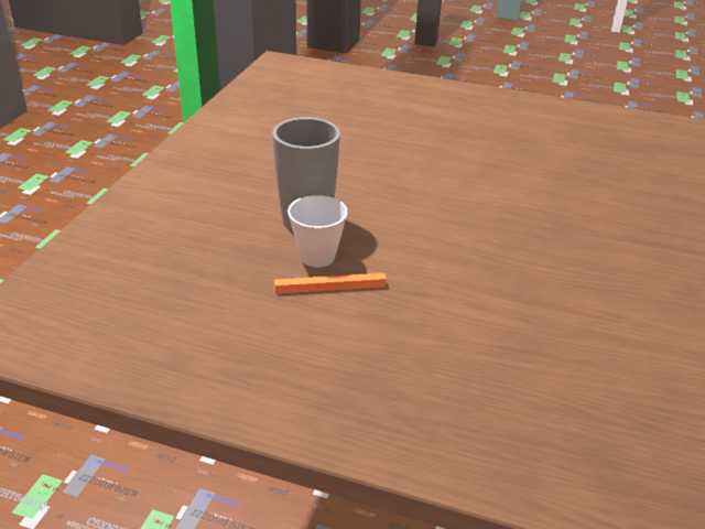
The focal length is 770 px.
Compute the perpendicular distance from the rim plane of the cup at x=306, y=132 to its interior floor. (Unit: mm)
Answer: 115
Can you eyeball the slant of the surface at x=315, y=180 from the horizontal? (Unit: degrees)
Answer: 87
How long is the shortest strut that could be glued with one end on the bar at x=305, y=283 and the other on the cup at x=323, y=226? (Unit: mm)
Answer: 30
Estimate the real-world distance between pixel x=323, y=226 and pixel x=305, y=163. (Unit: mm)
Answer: 81
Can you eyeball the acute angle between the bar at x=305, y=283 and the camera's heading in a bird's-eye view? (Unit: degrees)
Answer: 81
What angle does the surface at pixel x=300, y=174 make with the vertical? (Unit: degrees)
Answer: 3
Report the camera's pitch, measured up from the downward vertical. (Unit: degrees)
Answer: 53
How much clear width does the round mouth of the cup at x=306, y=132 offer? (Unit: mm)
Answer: 68
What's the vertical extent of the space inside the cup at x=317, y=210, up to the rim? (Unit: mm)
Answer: 57
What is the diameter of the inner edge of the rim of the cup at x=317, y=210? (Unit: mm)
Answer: 62
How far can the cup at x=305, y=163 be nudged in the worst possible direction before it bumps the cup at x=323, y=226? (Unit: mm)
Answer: 8
